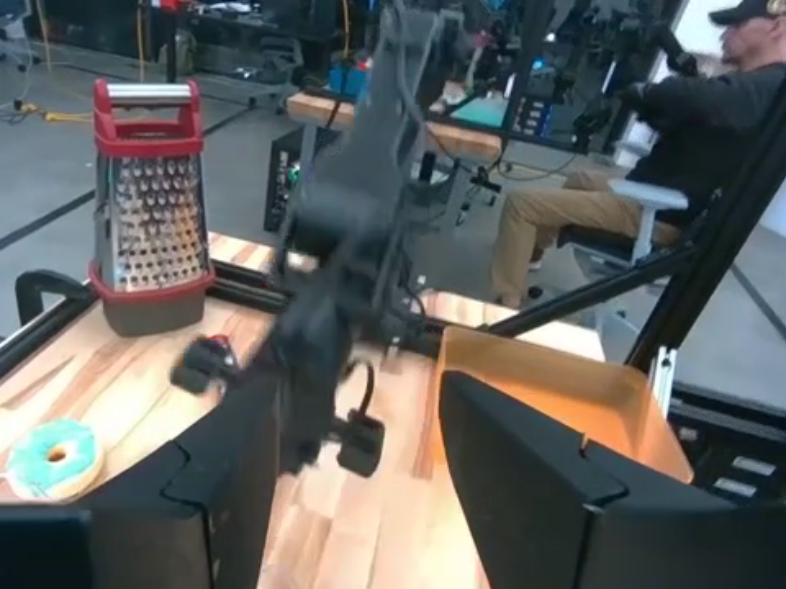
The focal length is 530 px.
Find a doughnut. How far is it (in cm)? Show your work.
Position in the image: (54, 465)
Edge pixels: (9, 459), (102, 459)
Size in pixels = 102 - 9 = 93 px
True size ≈ 8.2 cm
Distance from the camera = focal length * true size / size in pixels = 530 * 8.2 / 93 = 46.7 cm
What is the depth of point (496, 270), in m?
2.296
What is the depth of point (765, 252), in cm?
363.9
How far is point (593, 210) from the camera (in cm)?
209.7
